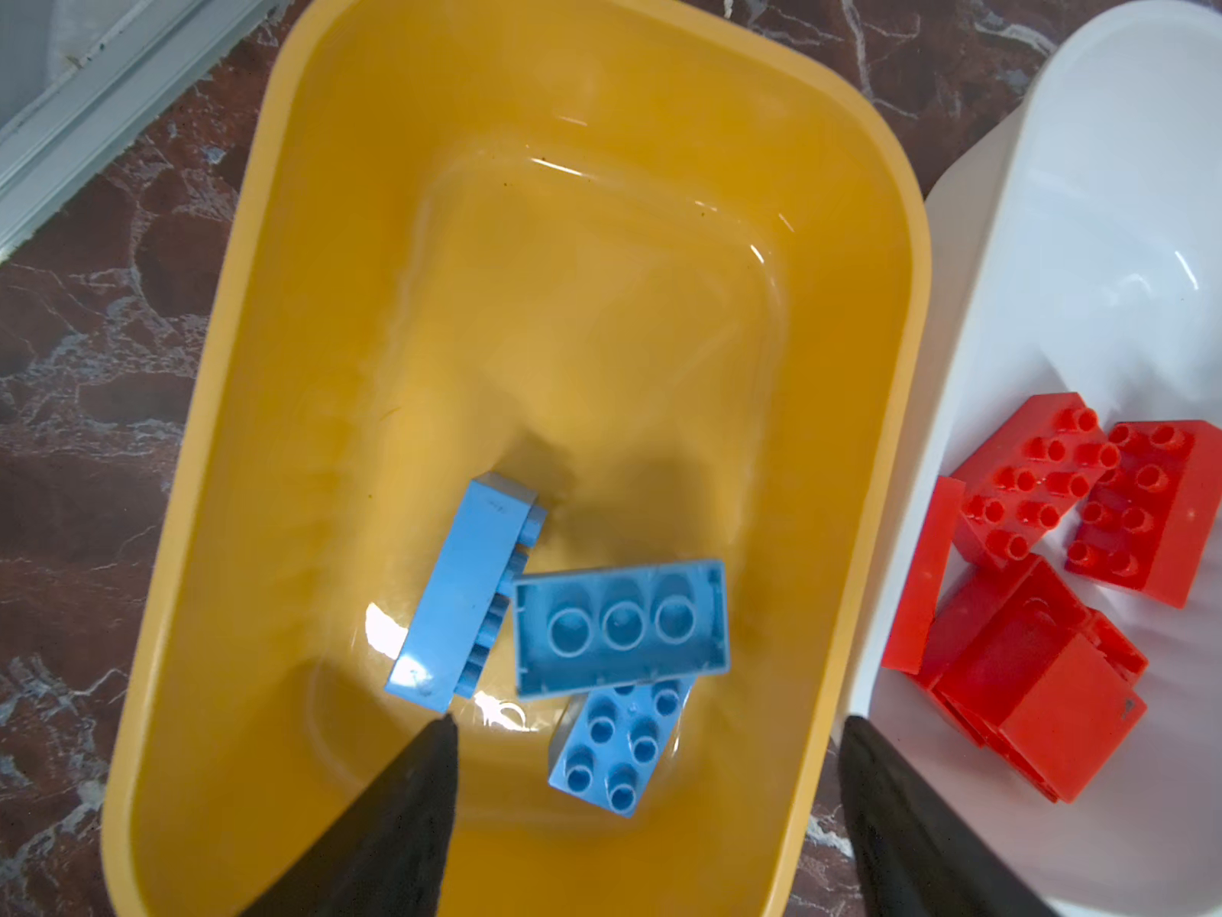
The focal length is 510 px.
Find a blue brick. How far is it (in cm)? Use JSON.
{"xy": [626, 625], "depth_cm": 14.6}
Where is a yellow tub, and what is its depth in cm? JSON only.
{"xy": [580, 246], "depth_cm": 18.2}
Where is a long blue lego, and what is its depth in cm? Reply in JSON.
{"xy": [458, 619], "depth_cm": 15.3}
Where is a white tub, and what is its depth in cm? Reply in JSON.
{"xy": [1155, 224], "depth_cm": 20.6}
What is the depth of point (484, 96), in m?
0.153
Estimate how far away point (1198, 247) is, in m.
0.206
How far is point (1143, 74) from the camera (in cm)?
15.8
